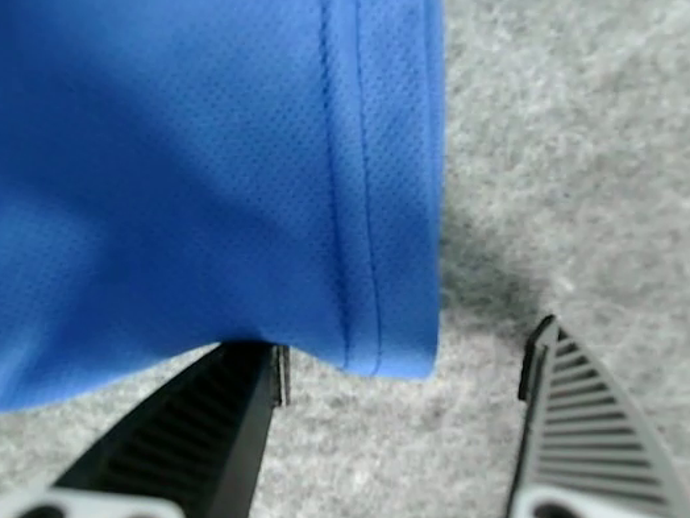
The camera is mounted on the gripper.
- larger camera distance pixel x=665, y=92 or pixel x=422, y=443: Pixel x=422, y=443
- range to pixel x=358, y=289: 11 centimeters
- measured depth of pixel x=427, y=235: 11 centimeters
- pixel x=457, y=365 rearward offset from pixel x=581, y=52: 3 centimeters
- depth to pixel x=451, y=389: 13 centimeters
